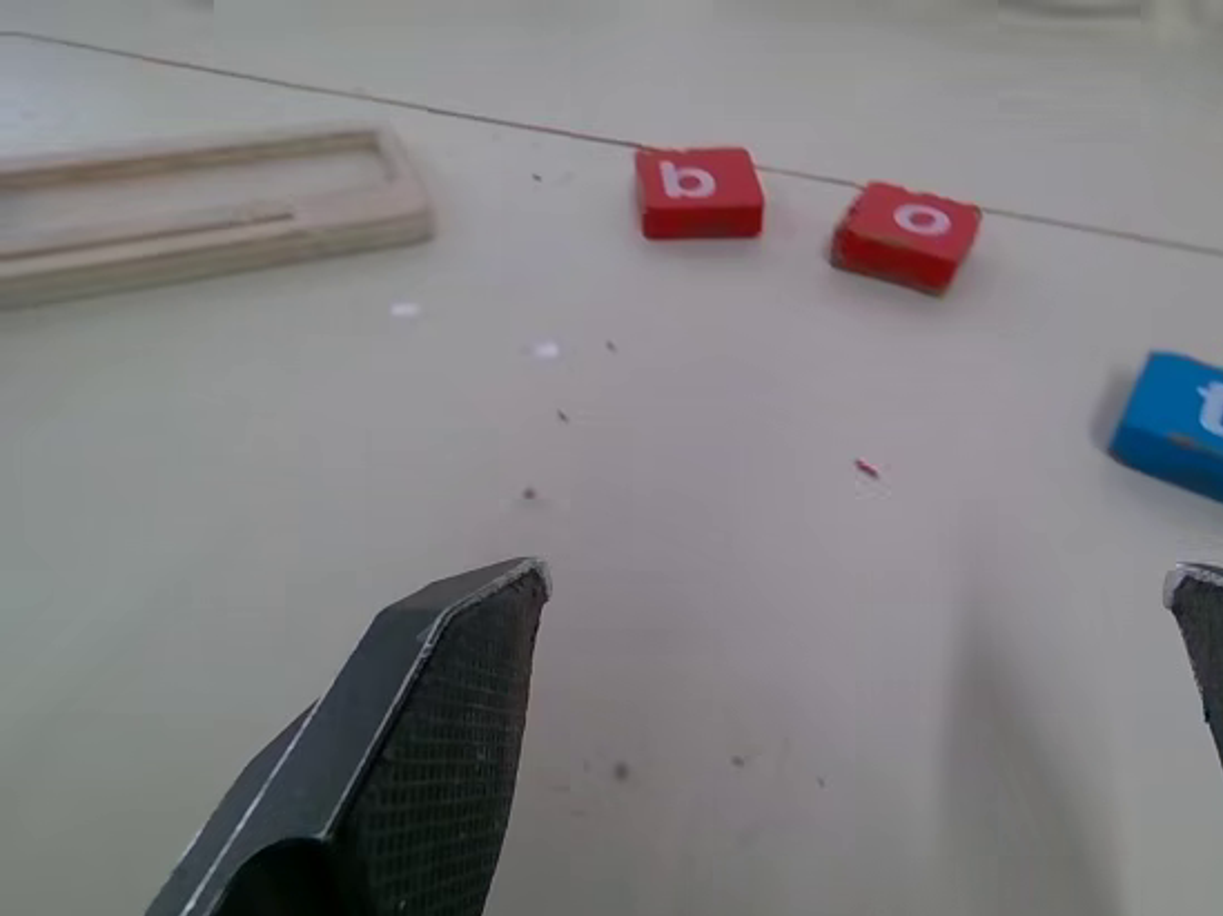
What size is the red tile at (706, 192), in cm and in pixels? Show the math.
Actual size ≈ 3.3 cm
Opposite edges: (638, 192), (760, 192)
Size in the image = 760 - 638 = 122 px
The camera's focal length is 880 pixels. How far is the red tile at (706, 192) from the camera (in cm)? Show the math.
Depth = focal length * actual size / size in the image = 880 * 3.3 / 122 = 23.8 cm
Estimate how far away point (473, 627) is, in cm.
8.1
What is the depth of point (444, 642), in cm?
7.4
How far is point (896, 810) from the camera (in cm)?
12.9
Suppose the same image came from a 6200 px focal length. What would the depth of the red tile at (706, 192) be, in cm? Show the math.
Depth = focal length * actual size / size in the image = 6200 * 3.3 / 122 = 167.7 cm
